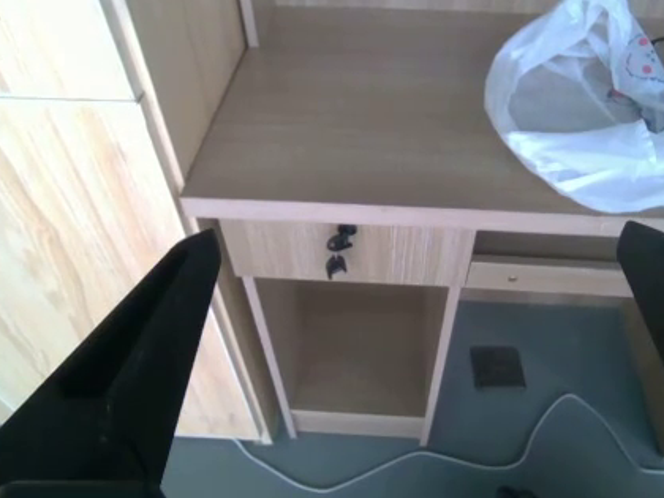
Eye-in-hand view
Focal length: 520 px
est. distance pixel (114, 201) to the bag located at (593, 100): 22.7 inches.
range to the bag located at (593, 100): 25.0 inches.
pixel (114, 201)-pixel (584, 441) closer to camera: Pixel (114, 201).
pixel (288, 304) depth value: 34.0 inches.
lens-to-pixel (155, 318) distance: 3.9 inches.
